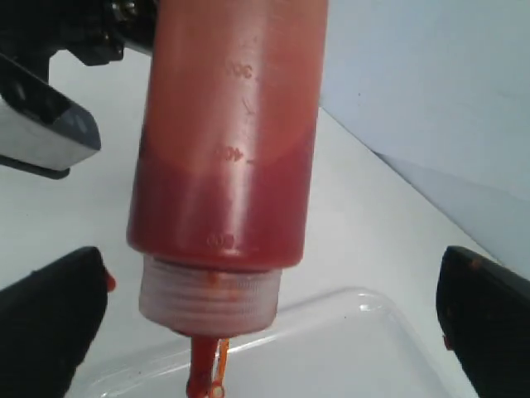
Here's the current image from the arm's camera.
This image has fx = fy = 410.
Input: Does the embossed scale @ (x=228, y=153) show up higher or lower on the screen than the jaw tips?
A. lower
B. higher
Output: B
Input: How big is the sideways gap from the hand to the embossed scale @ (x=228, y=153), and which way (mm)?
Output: Left by 12 mm.
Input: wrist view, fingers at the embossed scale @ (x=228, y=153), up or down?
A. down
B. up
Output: B
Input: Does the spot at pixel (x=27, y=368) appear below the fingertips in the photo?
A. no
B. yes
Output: B
